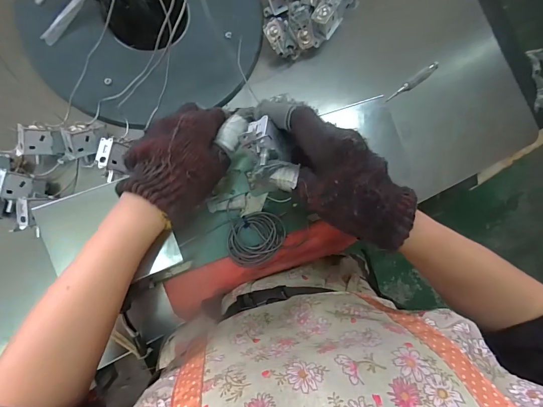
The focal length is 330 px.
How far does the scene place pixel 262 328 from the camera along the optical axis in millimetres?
306

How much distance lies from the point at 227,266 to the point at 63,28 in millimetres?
376

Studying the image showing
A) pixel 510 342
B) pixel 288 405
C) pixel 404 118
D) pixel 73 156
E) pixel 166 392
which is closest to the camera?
pixel 288 405

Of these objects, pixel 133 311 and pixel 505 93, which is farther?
pixel 505 93

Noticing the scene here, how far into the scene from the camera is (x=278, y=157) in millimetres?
301

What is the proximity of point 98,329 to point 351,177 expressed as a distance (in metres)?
0.24

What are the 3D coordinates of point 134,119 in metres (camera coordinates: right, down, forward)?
(-0.176, -0.109, 0.426)

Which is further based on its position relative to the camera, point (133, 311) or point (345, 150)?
point (133, 311)

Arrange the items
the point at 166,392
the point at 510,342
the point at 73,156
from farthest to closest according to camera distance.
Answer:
the point at 73,156 > the point at 510,342 > the point at 166,392

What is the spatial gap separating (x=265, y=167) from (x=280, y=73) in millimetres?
274

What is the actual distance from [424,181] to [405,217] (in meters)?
0.27

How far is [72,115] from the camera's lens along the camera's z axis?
0.42 m

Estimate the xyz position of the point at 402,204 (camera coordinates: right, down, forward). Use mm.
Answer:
(107, 1, 272)

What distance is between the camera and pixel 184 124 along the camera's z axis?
0.31 meters

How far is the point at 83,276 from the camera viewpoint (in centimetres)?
26.8

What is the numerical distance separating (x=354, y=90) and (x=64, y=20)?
1.322 ft

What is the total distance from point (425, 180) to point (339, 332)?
0.33 m

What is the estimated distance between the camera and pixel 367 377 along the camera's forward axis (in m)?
0.22

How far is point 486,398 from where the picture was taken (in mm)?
205

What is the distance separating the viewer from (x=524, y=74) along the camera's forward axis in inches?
32.41

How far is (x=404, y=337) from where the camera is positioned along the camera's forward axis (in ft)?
0.80

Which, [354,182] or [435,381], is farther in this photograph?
[354,182]

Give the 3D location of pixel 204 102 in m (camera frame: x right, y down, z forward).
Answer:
(-0.093, -0.140, 0.454)
